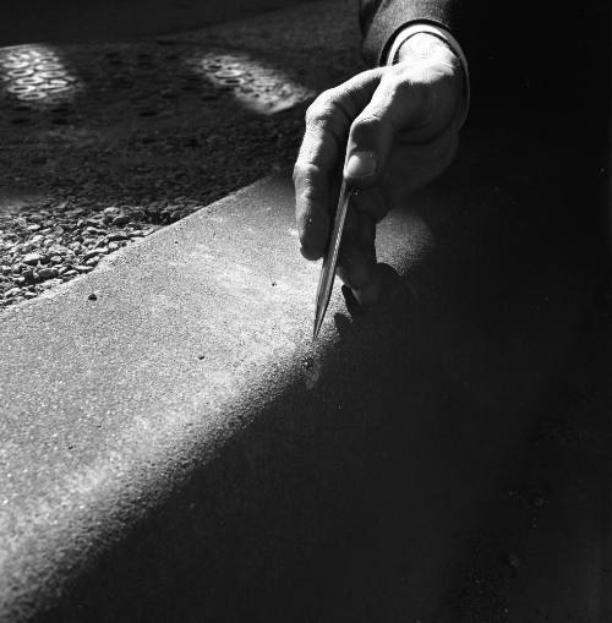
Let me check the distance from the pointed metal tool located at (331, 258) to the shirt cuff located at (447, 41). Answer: About 23.2 cm apart.
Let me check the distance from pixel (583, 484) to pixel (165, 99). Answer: About 52.9 cm apart.
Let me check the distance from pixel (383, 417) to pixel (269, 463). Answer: About 9.2 cm apart.
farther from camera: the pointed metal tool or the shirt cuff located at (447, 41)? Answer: My answer is the shirt cuff.
